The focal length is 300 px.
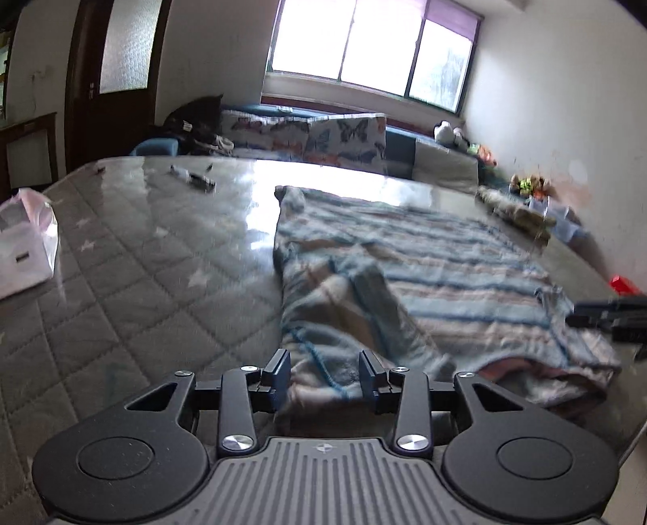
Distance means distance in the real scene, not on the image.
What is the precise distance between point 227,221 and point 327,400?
0.851ft

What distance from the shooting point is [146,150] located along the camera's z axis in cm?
113.3

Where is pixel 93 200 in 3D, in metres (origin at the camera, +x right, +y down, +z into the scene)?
(-0.340, -0.120, 0.330)

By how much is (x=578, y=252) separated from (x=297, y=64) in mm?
2783

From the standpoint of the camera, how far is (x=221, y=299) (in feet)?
0.739

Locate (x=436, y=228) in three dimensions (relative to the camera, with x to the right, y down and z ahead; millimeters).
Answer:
(176, -87, 451)

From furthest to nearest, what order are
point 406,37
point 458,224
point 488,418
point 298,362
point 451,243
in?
point 406,37 > point 458,224 > point 451,243 > point 298,362 > point 488,418

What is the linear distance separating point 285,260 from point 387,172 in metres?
2.018

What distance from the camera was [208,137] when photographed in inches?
54.93

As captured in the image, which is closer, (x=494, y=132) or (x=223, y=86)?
(x=223, y=86)

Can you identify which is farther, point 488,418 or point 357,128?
point 357,128

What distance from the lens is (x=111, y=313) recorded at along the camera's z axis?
18.4 cm

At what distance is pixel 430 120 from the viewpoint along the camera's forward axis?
2.595 metres

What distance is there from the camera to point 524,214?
1.920 feet

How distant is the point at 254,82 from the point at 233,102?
0.661ft

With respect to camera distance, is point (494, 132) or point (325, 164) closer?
point (325, 164)

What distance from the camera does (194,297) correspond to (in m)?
0.220

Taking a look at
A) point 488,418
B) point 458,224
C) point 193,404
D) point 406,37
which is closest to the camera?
point 488,418

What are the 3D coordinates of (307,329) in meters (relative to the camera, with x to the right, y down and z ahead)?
(-0.011, 0.030, 0.191)

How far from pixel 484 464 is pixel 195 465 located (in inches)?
2.26

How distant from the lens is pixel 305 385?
15.7 cm

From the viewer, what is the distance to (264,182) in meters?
0.480

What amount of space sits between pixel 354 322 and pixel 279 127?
1.844 metres
